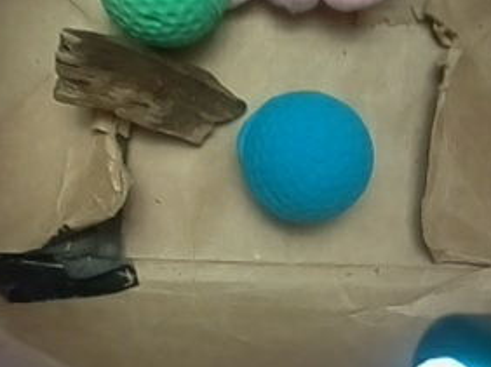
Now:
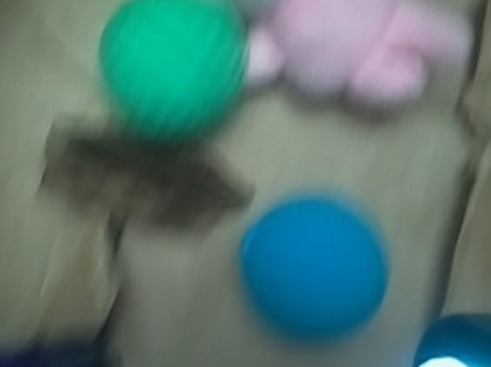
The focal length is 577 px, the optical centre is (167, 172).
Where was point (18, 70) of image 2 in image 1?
[24, 10]
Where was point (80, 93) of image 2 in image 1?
[82, 19]
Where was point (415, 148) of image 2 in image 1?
[387, 57]
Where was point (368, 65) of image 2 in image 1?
out of view
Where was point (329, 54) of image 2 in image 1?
out of view
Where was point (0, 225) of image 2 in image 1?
[16, 152]
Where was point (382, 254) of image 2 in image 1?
[362, 141]
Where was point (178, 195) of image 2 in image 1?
[176, 104]
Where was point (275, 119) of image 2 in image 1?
[260, 39]
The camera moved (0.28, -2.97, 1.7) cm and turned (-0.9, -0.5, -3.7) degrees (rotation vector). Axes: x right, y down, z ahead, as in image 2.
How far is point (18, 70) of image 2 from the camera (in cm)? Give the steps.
Same point in image 1: (24, 10)
Lens distortion: small
Corrected for the turn = (24, 10) rotated by (0.9, 0.5, 3.7) degrees = (40, -8)
Disparity in y = -8 - 70 = -78 px
Pixels from centre = -8 - 172 = -180 px
Depth = (focal length * move down - pixels from centre * move ahead) / disparity = (577 * (-2.97) - (-180) * 1.7) / (-78) = (-1713.69 - (-306)) / (-78) = -1407.69 / (-78) = 18.0 cm
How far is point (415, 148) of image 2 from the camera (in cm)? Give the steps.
Same point in image 1: (387, 57)
Lens distortion: small
Corrected for the turn = (387, 57) rotated by (0.9, 0.5, 3.7) degrees = (401, 62)
Disparity in y = 62 - 148 = -86 px
Pixels from centre = 62 - 172 = -110 px
Depth = (focal length * move down - pixels from centre * move ahead) / disparity = (577 * (-2.97) - (-110) * 1.7) / (-86) = (-1713.69 - (-187)) / (-86) = -1526.69 / (-86) = 17.8 cm
